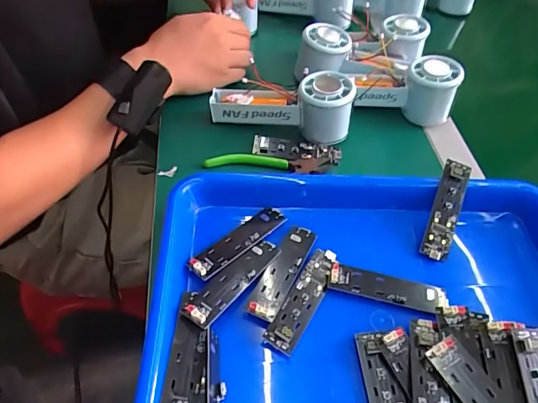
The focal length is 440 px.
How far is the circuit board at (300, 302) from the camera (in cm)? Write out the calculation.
Edge pixels: (331, 251), (274, 348)
Physical size ≈ 8.5 cm
Size in pixels = √((331 − 274)² + (348 − 251)²) = 113 px
Depth = focal length × physical size ÷ size in pixels = 440 × 8.5 ÷ 113 = 33.1 cm
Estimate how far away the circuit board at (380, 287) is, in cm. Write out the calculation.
Edge pixels: (329, 274), (448, 304)
Physical size ≈ 9.6 cm
Size in pixels = √((448 − 329)² + (304 − 274)²) = 123 px
Depth = focal length × physical size ÷ size in pixels = 440 × 9.6 ÷ 123 = 34.3 cm
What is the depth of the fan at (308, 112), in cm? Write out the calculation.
Edge pixels: (212, 90), (350, 118)
Physical size ≈ 14.9 cm
Size in pixels = √((350 − 212)² + (118 − 90)²) = 141 px
Depth = focal length × physical size ÷ size in pixels = 440 × 14.9 ÷ 141 = 46.5 cm
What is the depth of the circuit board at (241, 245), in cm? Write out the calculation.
Edge pixels: (193, 273), (281, 213)
Physical size ≈ 8.7 cm
Size in pixels = √((281 − 193)² + (273 − 213)²) = 107 px
Depth = focal length × physical size ÷ size in pixels = 440 × 8.7 ÷ 107 = 35.8 cm
